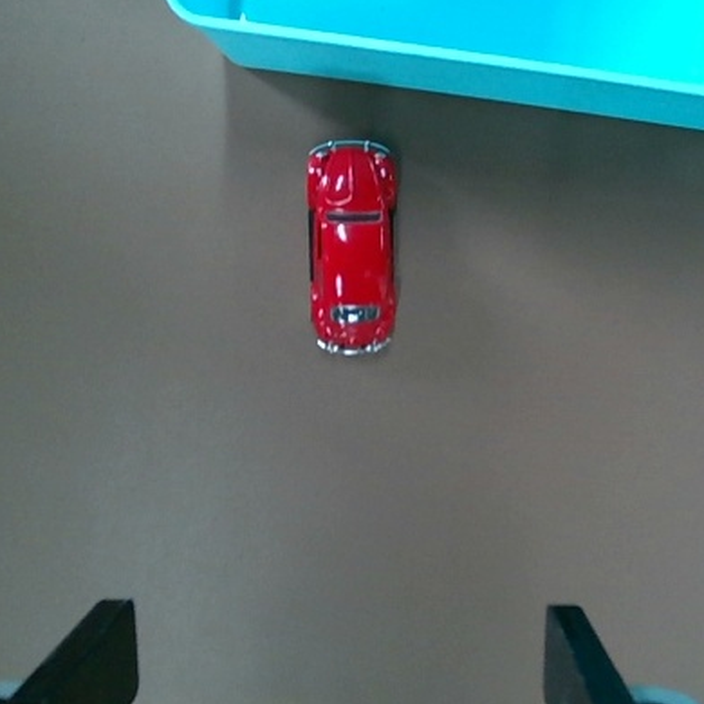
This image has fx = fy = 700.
Figure out the length of the toy at 354,246.
4.5 in
the toy at 354,246, width
1.8 in
Depth of the toy at 354,246 from the viewer?
14.3 in
